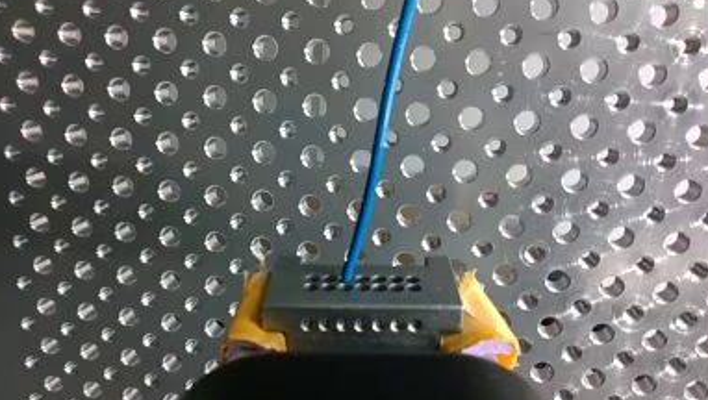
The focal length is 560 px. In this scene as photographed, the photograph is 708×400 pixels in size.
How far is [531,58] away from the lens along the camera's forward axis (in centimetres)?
20.3

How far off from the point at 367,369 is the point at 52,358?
0.236m

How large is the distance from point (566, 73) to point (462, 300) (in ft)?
0.402

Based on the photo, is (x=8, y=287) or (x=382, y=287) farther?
(x=8, y=287)

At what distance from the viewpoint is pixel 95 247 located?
24.5 centimetres

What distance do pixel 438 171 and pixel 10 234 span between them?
19.0 cm

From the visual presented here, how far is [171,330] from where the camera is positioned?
0.250 m

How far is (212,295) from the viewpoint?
0.796ft

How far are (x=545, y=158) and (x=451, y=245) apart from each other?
0.049m

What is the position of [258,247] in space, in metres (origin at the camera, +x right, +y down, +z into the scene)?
(-0.040, 0.020, 0.236)

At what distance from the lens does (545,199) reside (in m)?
0.215

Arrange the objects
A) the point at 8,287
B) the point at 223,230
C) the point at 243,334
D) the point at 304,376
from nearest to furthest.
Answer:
the point at 304,376, the point at 243,334, the point at 223,230, the point at 8,287

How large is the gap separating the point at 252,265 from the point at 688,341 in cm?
17.7

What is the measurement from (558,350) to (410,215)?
8.2cm

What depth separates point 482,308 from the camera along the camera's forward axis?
0.397 feet

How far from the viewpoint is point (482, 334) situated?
113mm

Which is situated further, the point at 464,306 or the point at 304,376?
the point at 464,306

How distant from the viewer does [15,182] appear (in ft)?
0.796

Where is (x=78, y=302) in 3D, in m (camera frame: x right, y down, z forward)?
(-0.124, 0.047, 0.252)

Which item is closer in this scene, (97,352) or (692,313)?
(692,313)

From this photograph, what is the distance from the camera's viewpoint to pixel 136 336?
0.252 meters

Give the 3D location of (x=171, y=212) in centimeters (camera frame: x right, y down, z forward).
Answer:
(-7.7, 0.5, 23.6)

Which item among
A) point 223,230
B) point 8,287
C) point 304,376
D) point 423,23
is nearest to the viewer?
point 304,376
